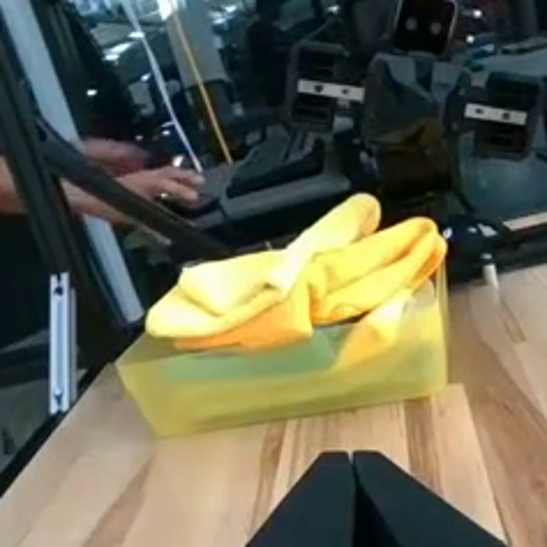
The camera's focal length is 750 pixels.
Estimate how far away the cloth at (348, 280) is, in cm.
58.4
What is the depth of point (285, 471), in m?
0.49
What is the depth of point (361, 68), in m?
0.55
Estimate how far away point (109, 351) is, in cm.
82.2
